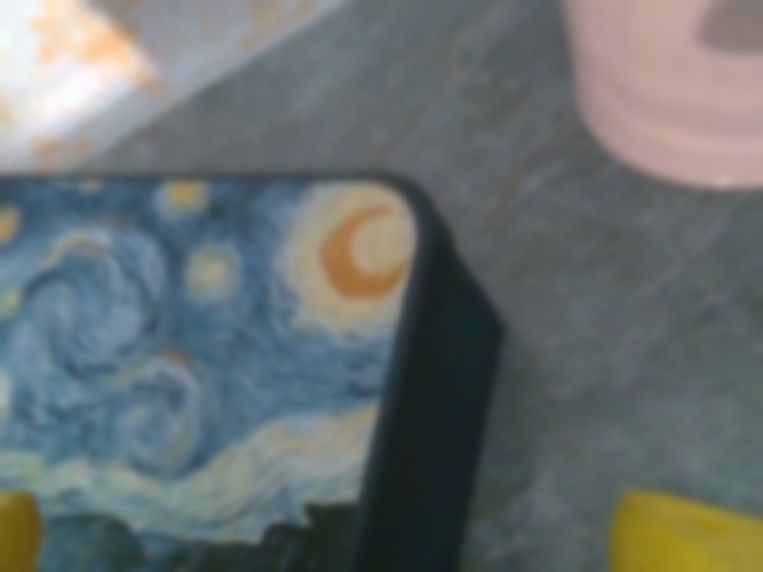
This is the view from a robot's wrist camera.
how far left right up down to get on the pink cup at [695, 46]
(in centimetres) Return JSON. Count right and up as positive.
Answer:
{"right_cm": 7.7, "up_cm": 6.3}
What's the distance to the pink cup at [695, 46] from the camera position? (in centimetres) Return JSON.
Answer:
{"answer_cm": 12.7}
